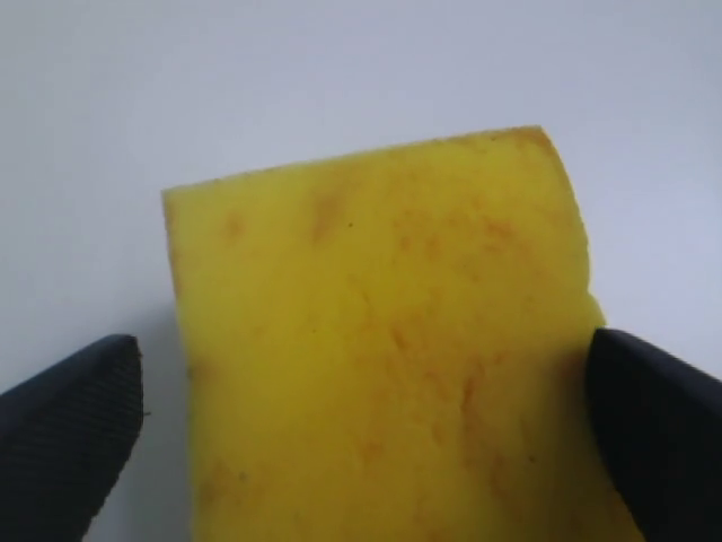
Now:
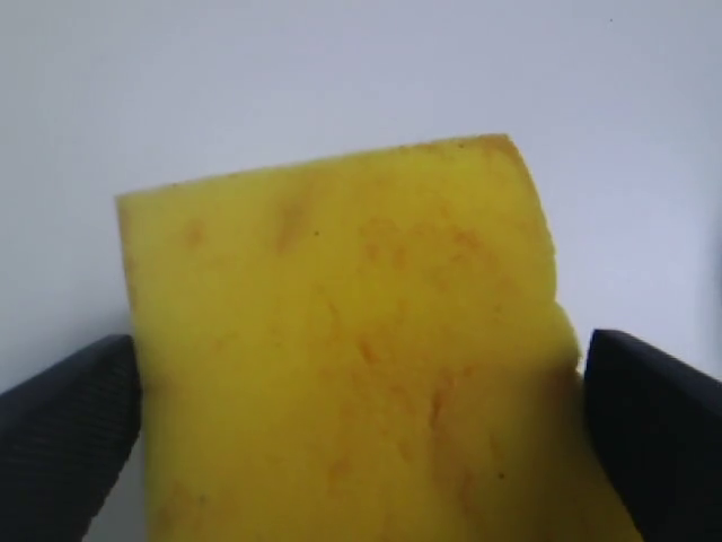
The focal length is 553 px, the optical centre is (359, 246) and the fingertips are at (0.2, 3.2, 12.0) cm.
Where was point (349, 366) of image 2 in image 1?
[382, 353]
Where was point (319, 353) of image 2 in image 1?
[354, 341]
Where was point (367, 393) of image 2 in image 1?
[400, 379]
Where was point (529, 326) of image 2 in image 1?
[561, 315]
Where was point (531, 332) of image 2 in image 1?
[564, 321]
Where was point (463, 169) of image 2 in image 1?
[495, 162]
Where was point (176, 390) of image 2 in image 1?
[217, 374]
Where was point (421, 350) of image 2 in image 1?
[453, 338]
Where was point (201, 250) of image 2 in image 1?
[241, 241]
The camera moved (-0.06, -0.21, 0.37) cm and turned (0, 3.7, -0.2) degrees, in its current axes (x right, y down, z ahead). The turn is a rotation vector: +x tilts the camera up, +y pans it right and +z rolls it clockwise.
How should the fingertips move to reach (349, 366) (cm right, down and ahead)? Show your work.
Match in image 1: (382, 353)
Lens distortion: small
Corrected for the turn = (382, 353) rotated by (0, -3.7, 0.2) degrees = (346, 353)
Disparity in y = 353 - 366 = -13 px
Pixels from centre = 353 - 246 = 107 px
Depth = (focal length * move down - pixels from centre * move ahead) / disparity = (553 * (-0.21) - 107 * 0.37) / (-13) = (-116.13 - 39.59) / (-13) = -155.72 / (-13) = 12.0 cm
Right of the camera = (x - centre x) * depth / focal length = (349 - 359) * 12.0 / 553 = -0.2 cm
Down from the camera = (y - centre y) * depth / focal length = (366 - 246) * 12.0 / 553 = 2.6 cm
From the fingertips = (right, down, depth) - fingertips = (-0.2, 2.6, 12.0) - (0.2, 3.2, 12.0) = (-0.4, -0.6, 0.0) cm
Between the fingers? yes
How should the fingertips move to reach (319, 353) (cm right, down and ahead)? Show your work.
Match in image 1: (354, 341)
Lens distortion: small
Corrected for the turn = (354, 341) rotated by (0, -3.7, 0.2) degrees = (318, 341)
Disparity in y = 341 - 353 = -12 px
Pixels from centre = 341 - 246 = 95 px
Depth = (focal length * move down - pixels from centre * move ahead) / disparity = (553 * (-0.21) - 95 * 0.37) / (-12) = (-116.13 - 35.15) / (-12) = -151.28 / (-12) = 12.6 cm
Right of the camera = (x - centre x) * depth / focal length = (319 - 359) * 12.6 / 553 = -0.9 cm
Down from the camera = (y - centre y) * depth / focal length = (353 - 246) * 12.6 / 553 = 2.4 cm
From the fingertips = (right, down, depth) - fingertips = (-0.9, 2.4, 12.6) - (0.2, 3.2, 12.0) = (-1.1, -0.8, 0.6) cm
Between the fingers? maybe
